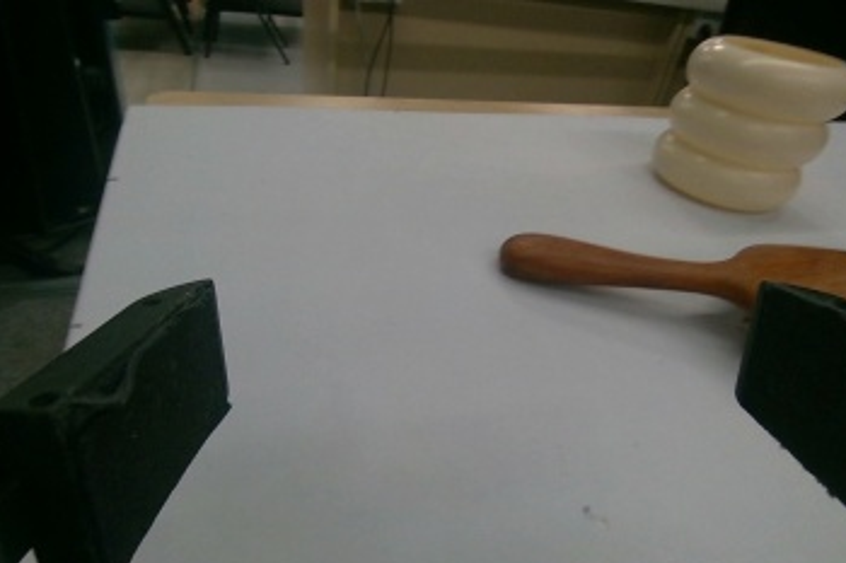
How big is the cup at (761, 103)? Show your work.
Physical size ≈ 12.5 cm
Edges: (721, 206), (786, 44)
Size in the image = √((786 - 721)² + (206 - 44)²) = 175 px
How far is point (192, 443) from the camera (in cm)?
7.9
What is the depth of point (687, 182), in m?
0.375
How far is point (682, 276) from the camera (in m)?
0.243
